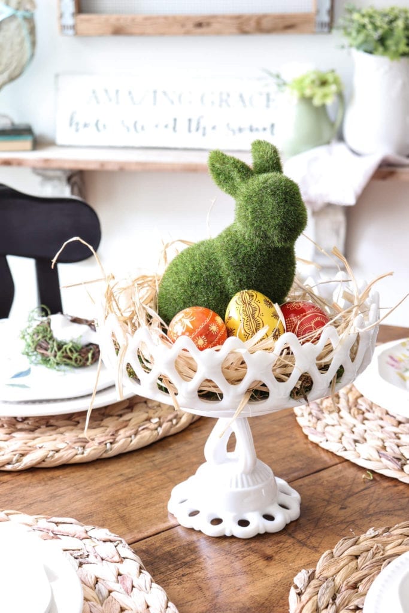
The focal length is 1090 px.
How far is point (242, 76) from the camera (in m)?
2.45
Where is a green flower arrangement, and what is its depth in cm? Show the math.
Position in the image: (312, 85)
Endpoints: (275, 82), (342, 88)
Span in pixels = √((342 - 275)² + (88 - 82)²) = 67 px
Physical span ≈ 13.8 cm
Distance from the camera = focal length · physical span / span in pixels = 1090 · 13.8 / 67 = 224.5 cm
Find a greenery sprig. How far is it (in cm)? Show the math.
Position in the image: (52, 346)
Endpoints: (24, 328), (90, 364)
Span in pixels = √((90 - 24)² + (364 - 328)²) = 75 px
Physical span ≈ 9.5 cm
Distance from the camera = focal length · physical span / span in pixels = 1090 · 9.5 / 75 = 138.1 cm
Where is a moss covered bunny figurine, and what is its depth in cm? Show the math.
Position in the image: (241, 239)
Endpoints: (167, 323), (280, 161)
Span in pixels = √((280 - 167)² + (323 - 161)²) = 198 px
Physical span ≈ 20.9 cm
Distance from the camera = focal length · physical span / span in pixels = 1090 · 20.9 / 198 = 115.1 cm
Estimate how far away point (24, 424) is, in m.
1.31
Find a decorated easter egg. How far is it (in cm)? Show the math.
Position in the image: (199, 327)
Endpoints: (170, 322), (227, 333)
Span in pixels = √((227 - 170)² + (333 - 322)²) = 58 px
Physical span ≈ 5.9 cm
Distance from the camera = focal length · physical span / span in pixels = 1090 · 5.9 / 58 = 110.9 cm
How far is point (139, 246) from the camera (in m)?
2.68
